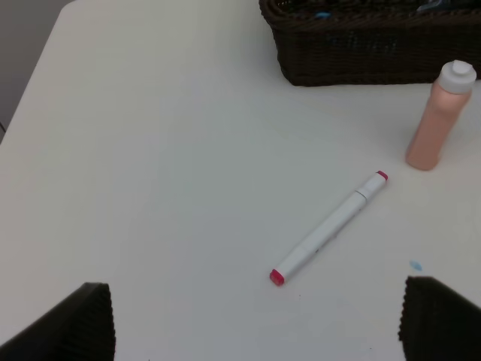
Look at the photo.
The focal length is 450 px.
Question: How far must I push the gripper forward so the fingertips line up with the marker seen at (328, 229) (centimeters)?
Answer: approx. 26.6 centimeters

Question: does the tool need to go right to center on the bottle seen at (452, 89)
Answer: yep

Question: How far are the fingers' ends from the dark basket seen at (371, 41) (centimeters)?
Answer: approx. 41.0 centimeters

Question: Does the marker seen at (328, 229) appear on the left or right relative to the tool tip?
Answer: right

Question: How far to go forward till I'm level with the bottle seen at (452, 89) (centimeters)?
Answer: approx. 29.3 centimeters

